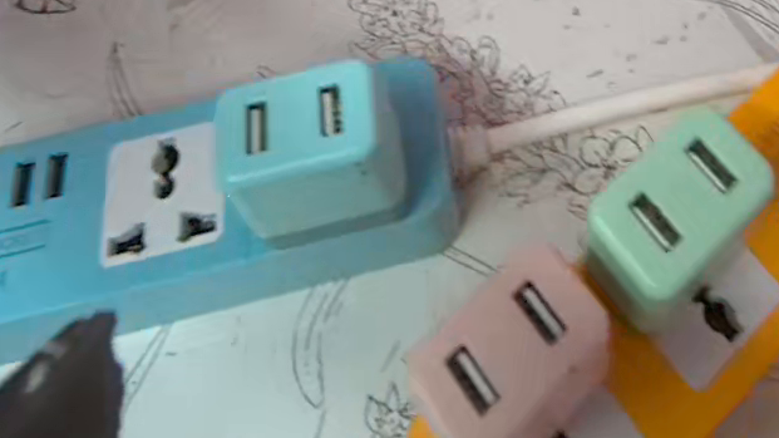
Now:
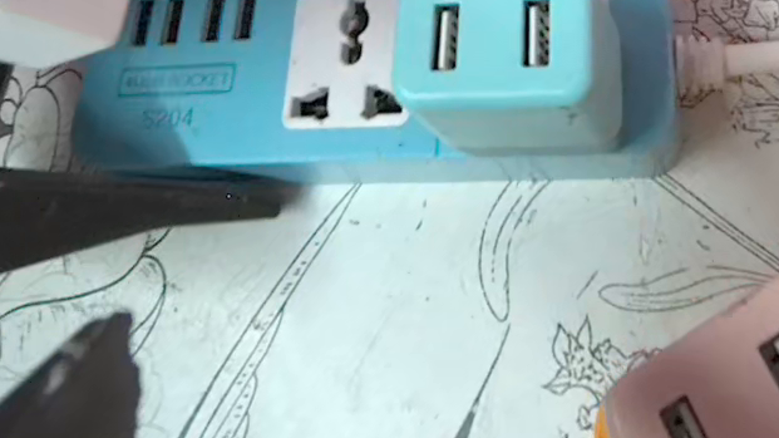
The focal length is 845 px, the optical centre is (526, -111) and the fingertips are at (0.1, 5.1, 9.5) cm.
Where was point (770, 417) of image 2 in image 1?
[524, 341]
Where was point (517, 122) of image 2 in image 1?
[319, 191]
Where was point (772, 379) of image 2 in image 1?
[523, 315]
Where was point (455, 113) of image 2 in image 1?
[267, 188]
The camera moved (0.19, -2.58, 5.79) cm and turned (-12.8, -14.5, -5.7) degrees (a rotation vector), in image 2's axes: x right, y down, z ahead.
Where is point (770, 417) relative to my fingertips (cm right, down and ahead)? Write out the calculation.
In image 1: (524, 341)
Lens distortion: small
Corrected for the turn = (524, 341) rotated by (12.8, 14.5, 5.7) degrees = (700, 136)
Shift in y = 136 − 417 = -281 px
Pixels from centre = 136 − (-111) = 247 px
Depth = (focal length × move down − pixels from centre × move ahead) / shift = (845 × (-2.58) − 247 × 5.79) / (-281) = (-2180.1 − 1430.13) / (-281) = -3610.23 / (-281) = 12.8 cm
Right of the camera ≈ 3.7 cm
Down from the camera ≈ 7.5 cm
From the fingertips = (right, down, depth) − fingertips = (3.7, 7.5, 12.8) − (0.1, 5.1, 9.5) = (3.6, 2.4, 3.3) cm
If I closed now, would that point be between the fingertips? no
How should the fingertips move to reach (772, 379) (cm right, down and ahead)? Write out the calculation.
In image 1: (523, 315)
Lens distortion: small
Corrected for the turn = (523, 315) rotated by (12.8, 14.5, 5.7) degrees = (702, 114)
Shift in y = 114 − 379 = -265 px
Pixels from centre = 114 − (-111) = 225 px
Depth = (focal length × move down − pixels from centre × move ahead) / shift = (845 × (-2.58) − 225 × 5.79) / (-265) = (-2180.1 − 1302.75) / (-265) = -3482.85 / (-265) = 13.1 cm
Right of the camera ≈ 3.8 cm
Down from the camera ≈ 7.1 cm
From the fingertips = (right, down, depth) − fingertips = (3.8, 7.1, 13.1) − (0.1, 5.1, 9.5) = (3.7, 2.0, 3.6) cm
If I closed now, would that point be between the fingertips? no
